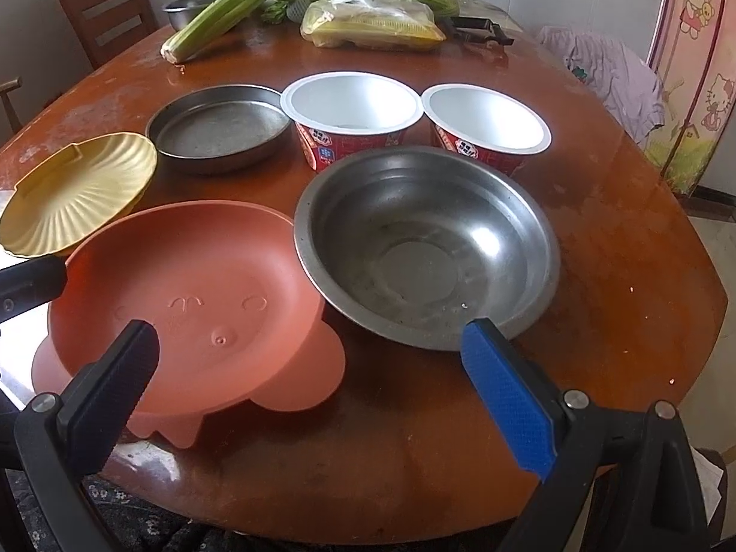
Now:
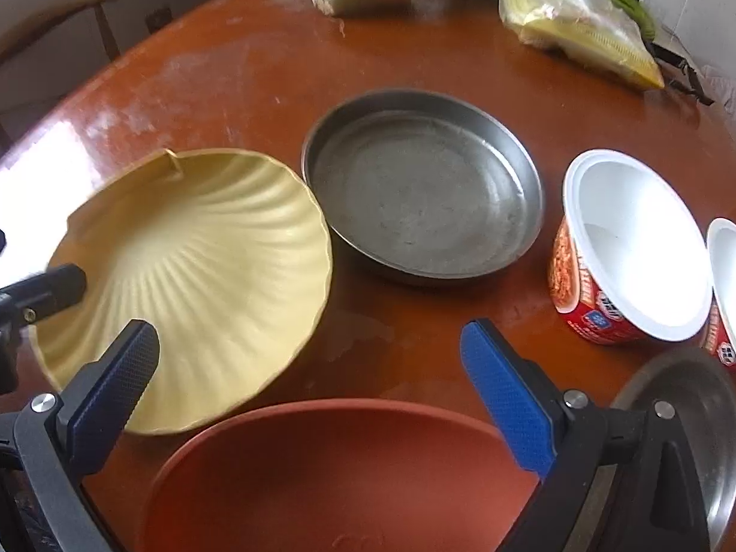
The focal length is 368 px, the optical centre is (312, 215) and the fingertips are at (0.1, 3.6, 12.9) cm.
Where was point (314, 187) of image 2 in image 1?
[153, 142]
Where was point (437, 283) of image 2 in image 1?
[225, 165]
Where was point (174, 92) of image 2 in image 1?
[73, 127]
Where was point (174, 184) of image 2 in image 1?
[78, 162]
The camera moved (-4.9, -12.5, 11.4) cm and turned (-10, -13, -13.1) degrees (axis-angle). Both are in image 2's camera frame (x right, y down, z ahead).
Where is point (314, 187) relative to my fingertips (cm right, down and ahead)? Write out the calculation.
In image 1: (153, 142)
Lens distortion: too large to triangulate
Depth by eye ≈ 19.7 cm
Right of the camera = (x − centre x) × depth / focal length = (314 − 312) × 19.7 / 368 = 0.1 cm
Down from the camera = (y − centre y) × depth / focal length = (187 − 215) × 19.7 / 368 = -1.5 cm
From the fingertips = (right, down, depth) − fingertips = (0.1, -1.5, 19.7) − (0.1, 3.6, 12.9) = (0.0, -5.1, 6.8) cm
Would the fingertips close on that exact spot? no
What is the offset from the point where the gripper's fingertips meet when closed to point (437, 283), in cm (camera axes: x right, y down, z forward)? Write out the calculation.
In image 1: (225, 165)
Lens distortion: small
Without the rotation = (225, 165) rotated by (10, 13, 13.1) degrees = (329, 90)
Shift in y = 90 − 283 = -193 px
Pixels from centre = 90 − 215 = -125 px
Depth = (focal length × move down − pixels from centre × move ahead) / shift = (368 × (-12.5) − (-125) × 11.4) / (-193) = (-4600 − (-1425)) / (-193) = -3175 / (-193) = 16.5 cm
Right of the camera ≈ 5.9 cm
Down from the camera ≈ 3.2 cm
From the fingertips = (right, down, depth) − fingertips = (5.9, 3.2, 16.5) − (0.1, 3.6, 12.9) = (5.8, -0.4, 3.6) cm
Would the fingertips close on that exact spot? no
